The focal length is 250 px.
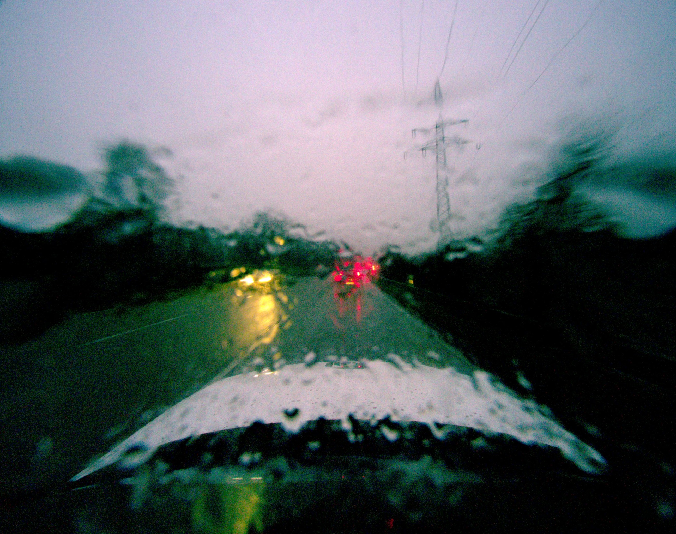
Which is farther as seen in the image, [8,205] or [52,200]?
[52,200]

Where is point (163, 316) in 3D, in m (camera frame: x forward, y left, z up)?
(8.34, 5.91, -1.66)

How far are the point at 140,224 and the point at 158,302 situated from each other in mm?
7855

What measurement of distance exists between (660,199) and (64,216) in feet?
112

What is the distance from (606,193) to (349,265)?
1129 cm

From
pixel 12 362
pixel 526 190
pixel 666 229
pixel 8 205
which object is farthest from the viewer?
pixel 8 205

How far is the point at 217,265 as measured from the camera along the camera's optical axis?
779 inches

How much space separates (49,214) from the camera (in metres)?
19.9

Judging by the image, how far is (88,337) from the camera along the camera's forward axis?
5.90 meters

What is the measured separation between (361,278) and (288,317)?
8.20m

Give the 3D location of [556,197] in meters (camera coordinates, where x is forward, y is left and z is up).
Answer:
(7.67, -6.50, 2.05)

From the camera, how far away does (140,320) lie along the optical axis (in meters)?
7.71

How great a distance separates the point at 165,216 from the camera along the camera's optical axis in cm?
1691

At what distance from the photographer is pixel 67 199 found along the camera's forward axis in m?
23.2

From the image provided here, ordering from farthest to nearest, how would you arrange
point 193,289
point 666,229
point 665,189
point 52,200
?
1. point 52,200
2. point 193,289
3. point 665,189
4. point 666,229

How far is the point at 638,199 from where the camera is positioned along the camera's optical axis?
6.90 m

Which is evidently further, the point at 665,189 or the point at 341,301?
the point at 341,301

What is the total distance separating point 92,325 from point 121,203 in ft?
38.9

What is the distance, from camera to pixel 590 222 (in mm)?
7395

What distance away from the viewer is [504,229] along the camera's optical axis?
10.1 meters

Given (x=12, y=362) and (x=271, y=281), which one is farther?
(x=271, y=281)

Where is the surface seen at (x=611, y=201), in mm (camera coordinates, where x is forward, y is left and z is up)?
(6657, -7067, 1659)

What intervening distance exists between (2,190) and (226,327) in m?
27.2
